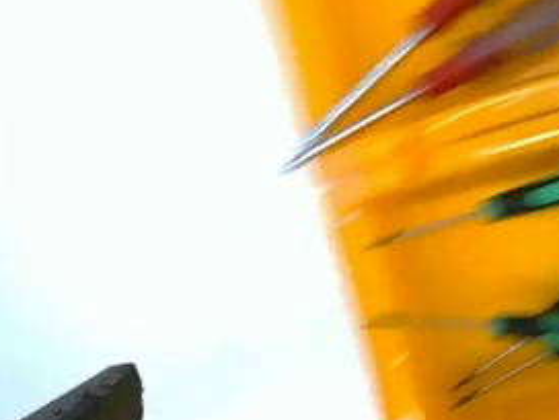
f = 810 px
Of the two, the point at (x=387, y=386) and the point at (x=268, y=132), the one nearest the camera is the point at (x=387, y=386).
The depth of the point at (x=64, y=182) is 43.3 centimeters.
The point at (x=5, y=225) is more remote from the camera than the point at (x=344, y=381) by 7.3 centimeters.
